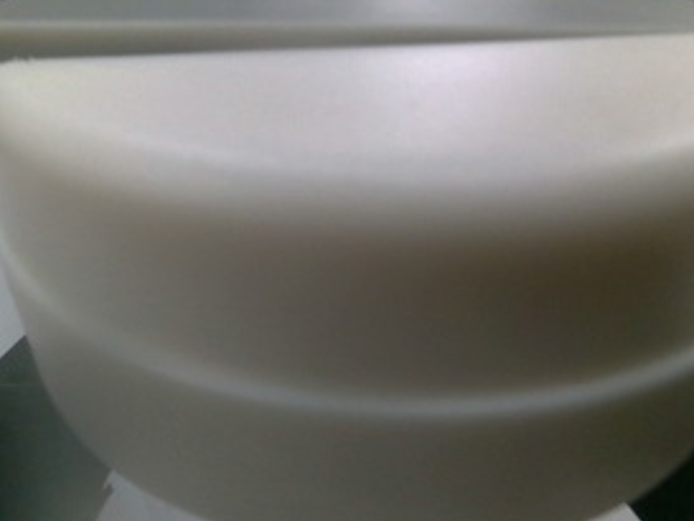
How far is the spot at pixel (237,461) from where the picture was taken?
55mm
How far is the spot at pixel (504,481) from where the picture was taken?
58mm
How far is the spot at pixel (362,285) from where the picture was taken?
48mm
